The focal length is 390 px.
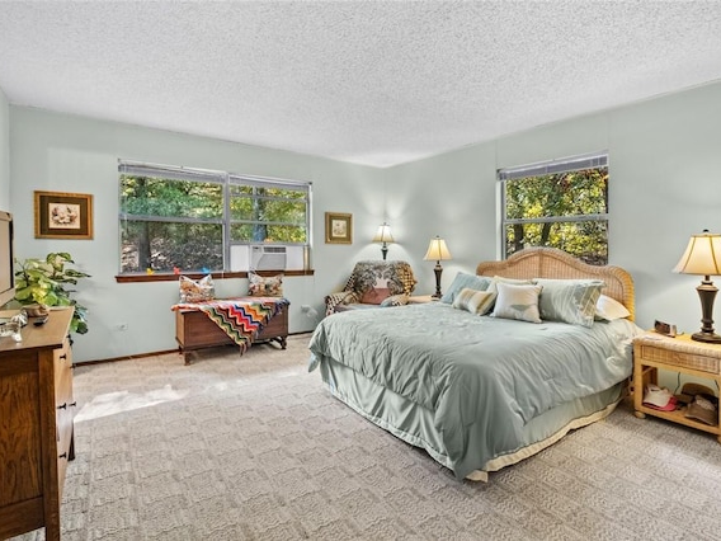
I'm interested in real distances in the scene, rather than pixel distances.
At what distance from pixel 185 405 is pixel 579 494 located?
8.74 feet

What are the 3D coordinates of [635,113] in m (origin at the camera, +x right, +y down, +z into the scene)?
(2.38, -1.36, 3.48)

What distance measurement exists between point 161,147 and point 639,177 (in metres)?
4.73

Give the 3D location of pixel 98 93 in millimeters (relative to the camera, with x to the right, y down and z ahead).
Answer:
(-2209, -1491, 3273)

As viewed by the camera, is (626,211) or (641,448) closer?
(641,448)

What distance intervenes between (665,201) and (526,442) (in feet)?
7.98

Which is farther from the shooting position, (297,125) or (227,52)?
(297,125)

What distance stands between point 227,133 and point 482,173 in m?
3.00

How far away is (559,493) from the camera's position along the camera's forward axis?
1991mm

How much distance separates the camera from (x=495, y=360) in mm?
2200

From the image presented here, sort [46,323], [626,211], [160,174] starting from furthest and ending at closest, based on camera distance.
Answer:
[160,174] > [626,211] > [46,323]

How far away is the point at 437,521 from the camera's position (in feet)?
5.85

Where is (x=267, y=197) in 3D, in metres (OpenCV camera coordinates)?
(-1.24, -0.97, 5.19)

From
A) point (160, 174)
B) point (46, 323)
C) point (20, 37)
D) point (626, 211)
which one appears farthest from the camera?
point (160, 174)

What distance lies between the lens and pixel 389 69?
282cm

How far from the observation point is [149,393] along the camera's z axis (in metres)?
3.29

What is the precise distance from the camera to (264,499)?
1926 mm

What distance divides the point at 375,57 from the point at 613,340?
8.72 ft

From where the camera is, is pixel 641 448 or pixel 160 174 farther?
pixel 160 174

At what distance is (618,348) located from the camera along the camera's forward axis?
2.97 m

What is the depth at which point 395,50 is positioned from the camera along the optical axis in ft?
8.38

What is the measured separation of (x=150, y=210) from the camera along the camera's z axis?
4.38 metres

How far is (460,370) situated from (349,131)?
3084mm
